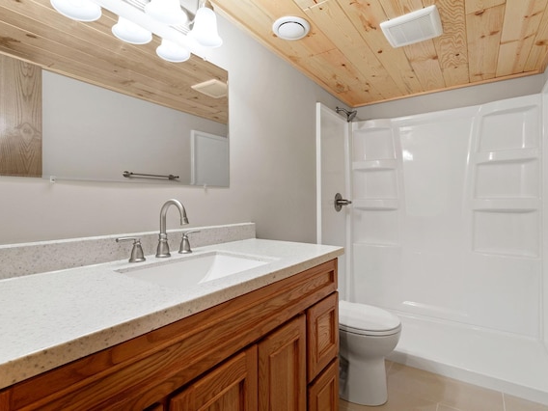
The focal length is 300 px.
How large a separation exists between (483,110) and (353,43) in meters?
1.33

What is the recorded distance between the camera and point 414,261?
8.76 feet

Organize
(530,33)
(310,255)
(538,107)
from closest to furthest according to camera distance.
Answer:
1. (310,255)
2. (530,33)
3. (538,107)

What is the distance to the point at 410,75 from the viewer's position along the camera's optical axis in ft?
7.53

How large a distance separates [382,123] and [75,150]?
8.19 feet

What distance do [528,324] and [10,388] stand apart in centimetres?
294

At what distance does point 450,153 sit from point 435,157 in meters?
0.11

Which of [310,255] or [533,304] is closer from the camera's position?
[310,255]

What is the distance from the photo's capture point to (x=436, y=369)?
6.30ft

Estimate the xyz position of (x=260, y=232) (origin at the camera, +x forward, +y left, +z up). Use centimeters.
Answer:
(178, 8, -16)

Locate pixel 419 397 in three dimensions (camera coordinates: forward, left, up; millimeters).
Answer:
(1709, -842, -1113)

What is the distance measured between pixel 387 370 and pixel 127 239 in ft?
6.05

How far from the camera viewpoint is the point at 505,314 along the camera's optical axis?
2.27m

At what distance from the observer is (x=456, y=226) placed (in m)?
2.49

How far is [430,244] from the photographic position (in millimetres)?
2606

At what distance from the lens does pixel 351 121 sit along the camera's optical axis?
2941 millimetres

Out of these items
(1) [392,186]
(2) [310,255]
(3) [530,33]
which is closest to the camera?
(2) [310,255]

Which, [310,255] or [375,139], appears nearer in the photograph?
[310,255]

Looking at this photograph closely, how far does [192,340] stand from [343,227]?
232 centimetres

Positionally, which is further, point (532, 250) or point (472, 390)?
point (532, 250)

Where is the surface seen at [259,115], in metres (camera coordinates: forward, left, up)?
(1.79, 0.09, 0.54)

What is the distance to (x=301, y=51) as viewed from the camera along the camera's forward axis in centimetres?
190

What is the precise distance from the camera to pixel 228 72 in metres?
1.59
